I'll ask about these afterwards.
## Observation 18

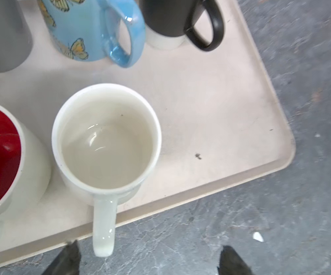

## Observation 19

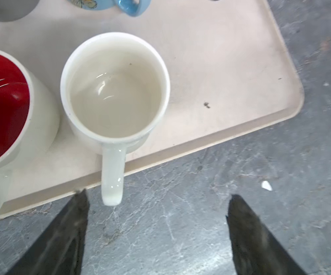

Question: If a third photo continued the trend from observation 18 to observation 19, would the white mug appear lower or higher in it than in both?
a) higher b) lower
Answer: a) higher

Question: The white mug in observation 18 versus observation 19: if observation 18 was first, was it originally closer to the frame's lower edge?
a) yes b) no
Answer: a) yes

